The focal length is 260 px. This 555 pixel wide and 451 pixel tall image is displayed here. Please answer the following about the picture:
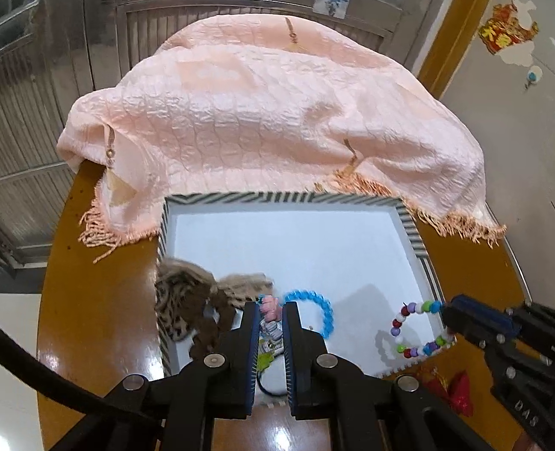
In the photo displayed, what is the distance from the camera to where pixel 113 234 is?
0.275 meters

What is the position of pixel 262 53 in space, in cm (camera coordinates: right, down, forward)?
(-2.3, -28.8, 36.9)

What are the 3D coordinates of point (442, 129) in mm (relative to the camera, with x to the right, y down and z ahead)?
(278, -166, 361)

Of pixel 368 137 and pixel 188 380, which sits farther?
pixel 368 137

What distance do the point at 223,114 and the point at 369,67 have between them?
0.370 m

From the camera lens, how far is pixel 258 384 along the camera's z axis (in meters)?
0.219

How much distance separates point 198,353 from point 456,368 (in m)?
0.340

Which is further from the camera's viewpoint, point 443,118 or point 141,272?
point 443,118

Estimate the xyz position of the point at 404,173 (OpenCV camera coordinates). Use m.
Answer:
(0.213, -0.090, 0.399)

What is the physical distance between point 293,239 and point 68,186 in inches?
31.83

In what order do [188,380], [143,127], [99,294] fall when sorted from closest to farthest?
[188,380]
[99,294]
[143,127]

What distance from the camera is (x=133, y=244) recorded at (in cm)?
28.0

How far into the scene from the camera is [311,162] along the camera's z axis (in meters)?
0.397

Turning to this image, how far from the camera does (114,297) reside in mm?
239

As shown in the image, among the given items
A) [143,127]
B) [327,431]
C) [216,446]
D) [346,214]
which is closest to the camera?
[216,446]

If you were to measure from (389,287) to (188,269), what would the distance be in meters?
0.248

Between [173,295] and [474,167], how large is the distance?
0.495 meters

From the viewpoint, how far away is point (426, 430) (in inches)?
1.61

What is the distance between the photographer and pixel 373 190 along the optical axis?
0.404 metres

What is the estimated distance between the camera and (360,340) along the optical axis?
26.7 centimetres

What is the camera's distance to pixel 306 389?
2.57 inches

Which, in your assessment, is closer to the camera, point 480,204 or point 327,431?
point 327,431

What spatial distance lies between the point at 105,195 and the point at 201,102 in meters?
0.172
